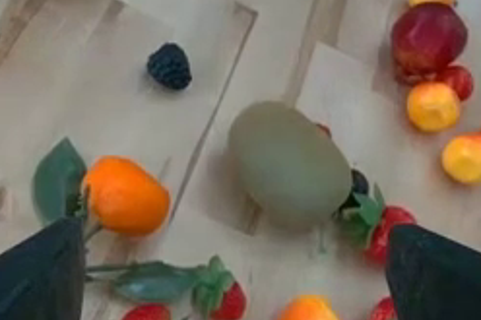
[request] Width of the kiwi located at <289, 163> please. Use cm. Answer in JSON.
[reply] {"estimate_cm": 7.0}
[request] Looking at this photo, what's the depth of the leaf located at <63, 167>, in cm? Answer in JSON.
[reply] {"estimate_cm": 32.1}
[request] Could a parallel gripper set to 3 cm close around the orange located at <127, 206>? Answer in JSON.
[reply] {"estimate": false}
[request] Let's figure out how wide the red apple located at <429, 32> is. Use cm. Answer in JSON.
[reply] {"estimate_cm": 4.8}
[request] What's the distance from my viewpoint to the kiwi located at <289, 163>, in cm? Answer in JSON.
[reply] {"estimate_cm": 31.8}
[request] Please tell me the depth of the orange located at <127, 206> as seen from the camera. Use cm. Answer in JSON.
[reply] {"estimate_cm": 28.6}
